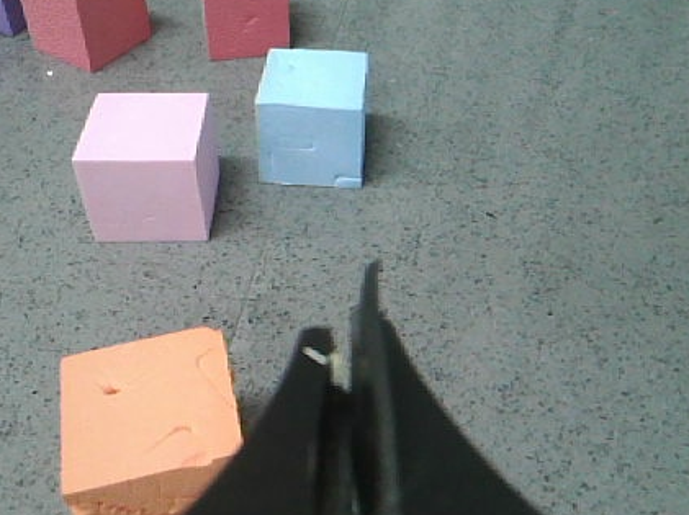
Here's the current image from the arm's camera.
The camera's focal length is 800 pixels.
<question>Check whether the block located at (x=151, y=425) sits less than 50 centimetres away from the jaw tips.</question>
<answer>yes</answer>
